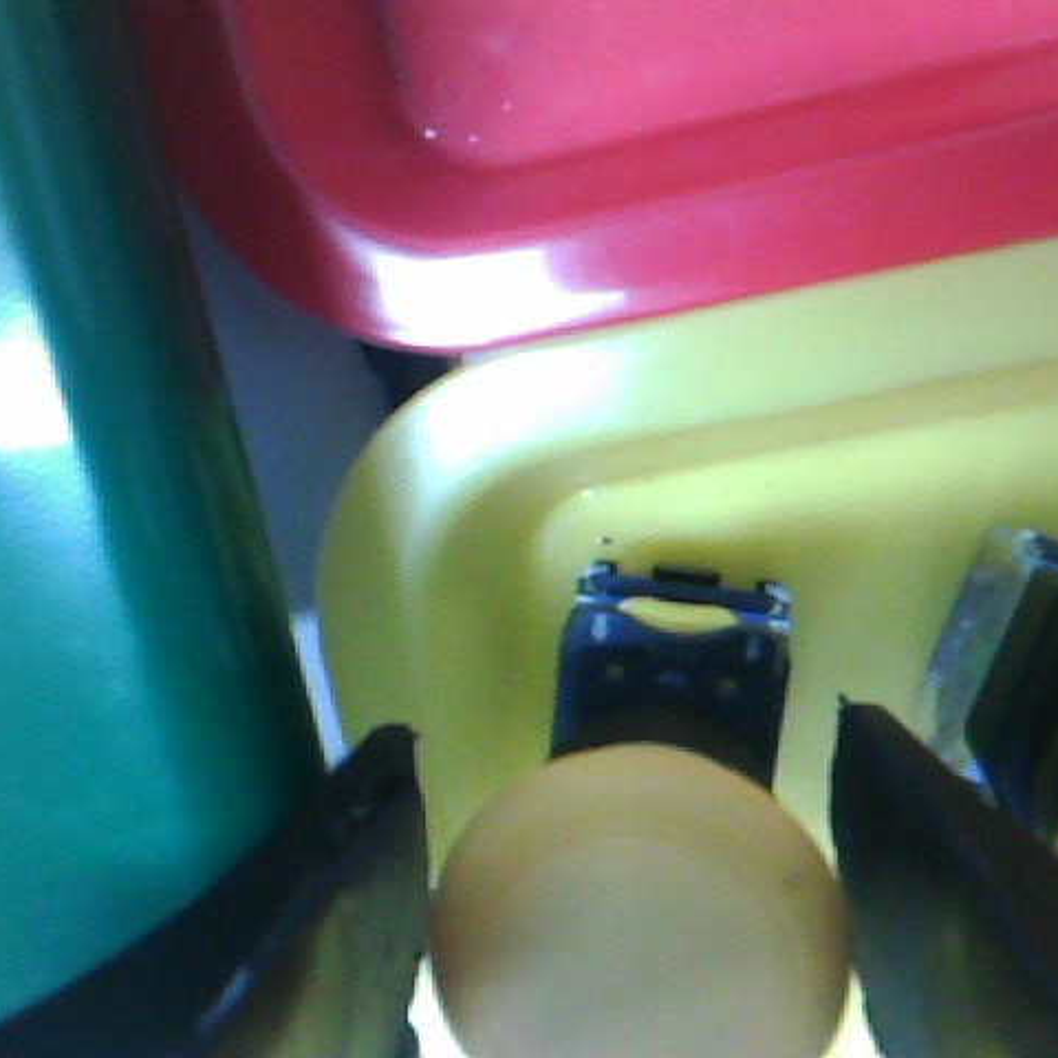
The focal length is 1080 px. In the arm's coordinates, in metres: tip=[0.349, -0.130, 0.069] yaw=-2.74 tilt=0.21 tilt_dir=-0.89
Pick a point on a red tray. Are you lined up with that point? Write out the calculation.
Red tray: pixel (450, 175)
Where the gripper would land: (644, 801)
Error right in the image ≈ -0.029 m
Error up in the image ≈ 0.073 m
Image right, in the arm's axes = (cos(yaw), sin(yaw)) = (cos(-2.74), sin(-2.74)) = (-0.920, -0.391)
Image up, in the arm's axes = (-sin(yaw), cos(yaw)) = (0.391, -0.920)
Move = error right × image right + error up × image up = -0.029 × (-0.920, -0.391) + 0.073 × (0.391, -0.920) = (0.055, -0.056) m
Target = tip + move = (0.349, -0.130) + (0.055, -0.056) = (0.404, -0.186) m
Length of the move = √(0.055² + (-0.056)²) = 0.078 m
Lined up (within 0.02 m)? 0.078 ≥ 0.02, so no
